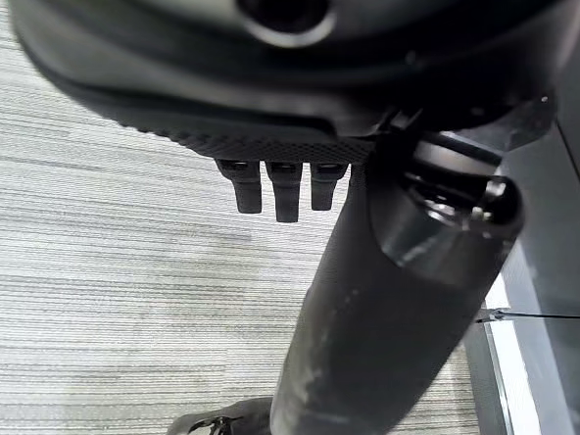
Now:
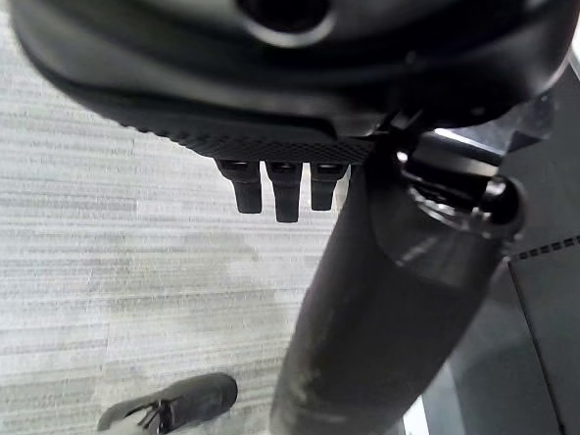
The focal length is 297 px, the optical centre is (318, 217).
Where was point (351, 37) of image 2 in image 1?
on the gripper
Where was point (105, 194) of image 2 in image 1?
[220, 221]
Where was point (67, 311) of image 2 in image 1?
[183, 330]
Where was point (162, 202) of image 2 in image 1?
[267, 231]
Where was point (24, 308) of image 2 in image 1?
[148, 323]
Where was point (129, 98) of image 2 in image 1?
on the gripper
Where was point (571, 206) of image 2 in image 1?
out of view
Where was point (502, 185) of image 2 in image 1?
on the gripper
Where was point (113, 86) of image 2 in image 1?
on the gripper
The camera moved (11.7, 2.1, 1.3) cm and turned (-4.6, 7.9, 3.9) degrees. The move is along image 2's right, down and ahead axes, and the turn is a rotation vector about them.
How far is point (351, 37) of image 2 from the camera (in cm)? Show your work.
Match in image 1: it moves with the camera, so can't triangulate
Depth ≈ 4.7 cm
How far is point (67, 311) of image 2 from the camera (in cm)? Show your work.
Match in image 1: (183, 330)
Lens distortion: small
With the camera's turn undone = (183, 330) rotated by (4.6, -7.9, -3.9) degrees = (143, 321)
Disparity in x = 143 - 67 = 76 px
Pixels from centre = 143 - 318 = -175 px
Depth = (focal length × move right - pixels from centre × move ahead) / disparity = (297 × 11.7 - (-175) × 1.3) / 76 = (3474.9 - (-227.5)) / 76 = 3702.4 / 76 = 48.7 cm
